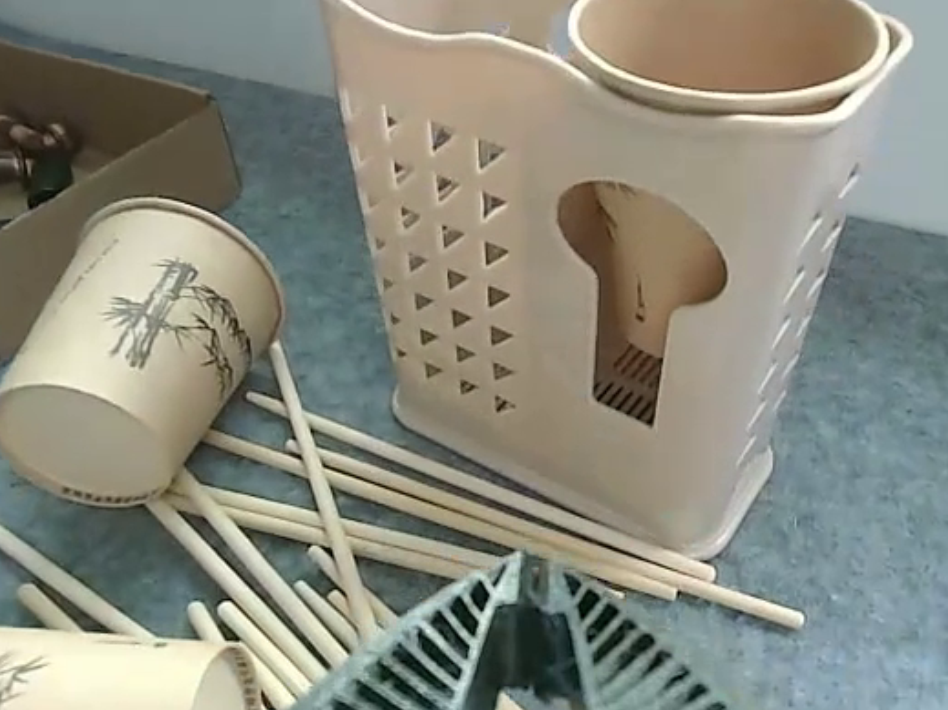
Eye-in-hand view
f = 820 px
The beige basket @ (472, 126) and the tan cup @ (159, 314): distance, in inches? 5
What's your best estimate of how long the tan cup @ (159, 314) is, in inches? 4
